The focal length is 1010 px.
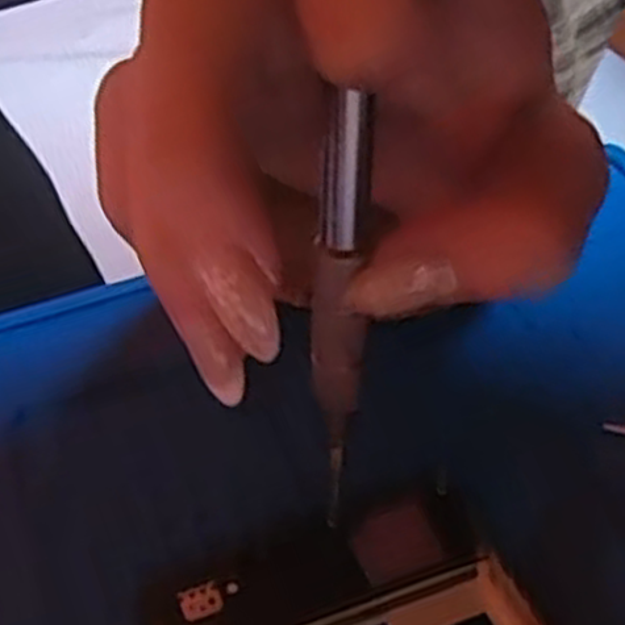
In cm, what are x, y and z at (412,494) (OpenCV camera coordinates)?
(2.0, 3.8, 20.9)

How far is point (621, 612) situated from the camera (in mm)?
196

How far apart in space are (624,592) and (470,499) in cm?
3.4

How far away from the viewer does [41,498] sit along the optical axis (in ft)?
0.714

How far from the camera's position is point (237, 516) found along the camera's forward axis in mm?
210

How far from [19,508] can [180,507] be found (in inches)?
1.43

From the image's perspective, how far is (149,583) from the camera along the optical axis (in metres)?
0.200

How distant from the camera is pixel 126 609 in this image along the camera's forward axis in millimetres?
196

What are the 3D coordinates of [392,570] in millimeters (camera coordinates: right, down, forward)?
(16, 51, 197)

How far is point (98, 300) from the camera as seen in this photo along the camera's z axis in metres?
0.261

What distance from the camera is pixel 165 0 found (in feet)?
0.429

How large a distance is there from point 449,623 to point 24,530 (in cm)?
9.1

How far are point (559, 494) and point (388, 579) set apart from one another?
4.1cm

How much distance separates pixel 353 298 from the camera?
0.166 meters

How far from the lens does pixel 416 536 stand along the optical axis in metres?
0.203

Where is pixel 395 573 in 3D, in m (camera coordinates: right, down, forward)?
(0.016, 0.051, 0.197)
